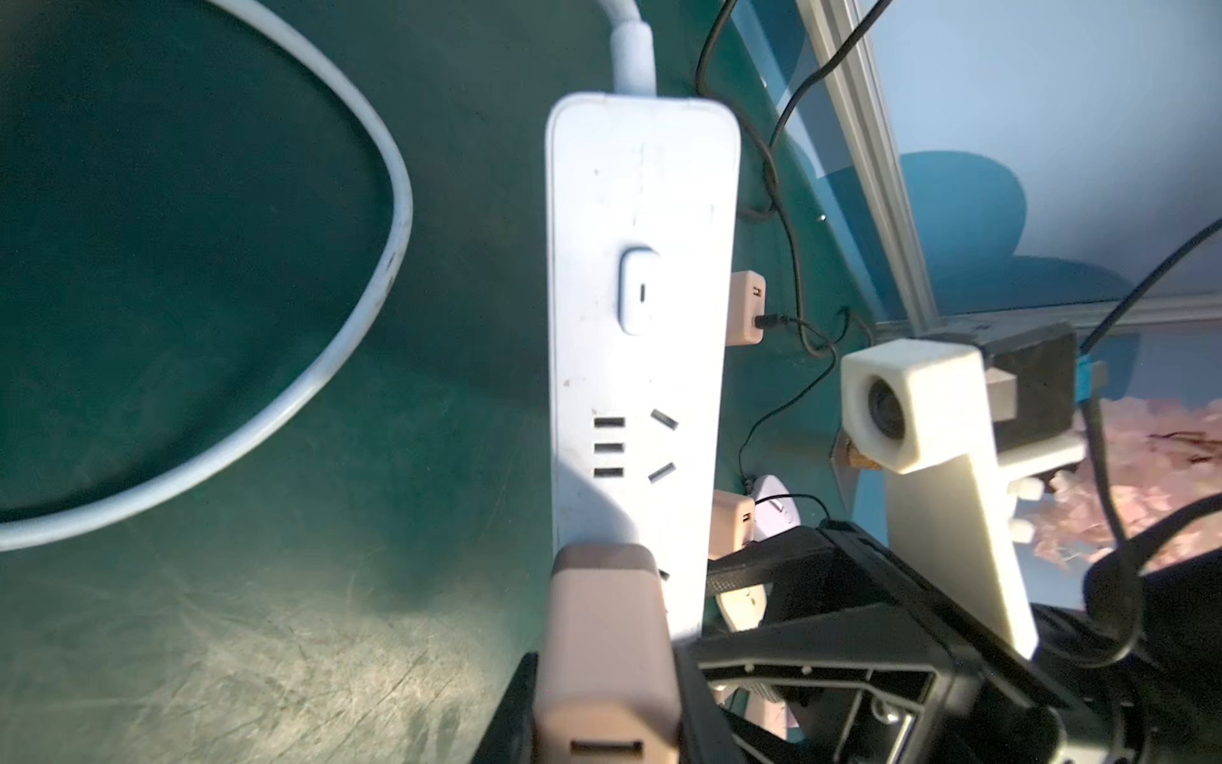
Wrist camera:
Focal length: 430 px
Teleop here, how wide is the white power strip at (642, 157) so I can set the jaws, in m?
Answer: about 0.037 m
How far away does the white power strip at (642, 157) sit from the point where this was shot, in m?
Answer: about 0.079 m
